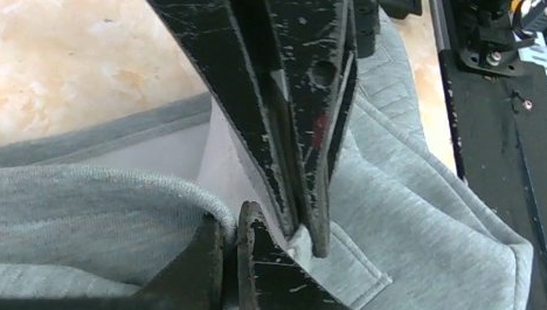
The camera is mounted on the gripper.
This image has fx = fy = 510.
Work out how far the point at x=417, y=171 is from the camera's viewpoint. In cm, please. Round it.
roughly 37 cm

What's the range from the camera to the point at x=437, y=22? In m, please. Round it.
roughly 0.52 m

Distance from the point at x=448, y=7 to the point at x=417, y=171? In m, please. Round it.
roughly 0.23 m

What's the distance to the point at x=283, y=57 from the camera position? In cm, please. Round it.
roughly 15 cm

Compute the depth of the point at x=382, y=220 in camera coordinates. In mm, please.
roughly 314 mm

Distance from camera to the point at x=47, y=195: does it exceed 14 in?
no

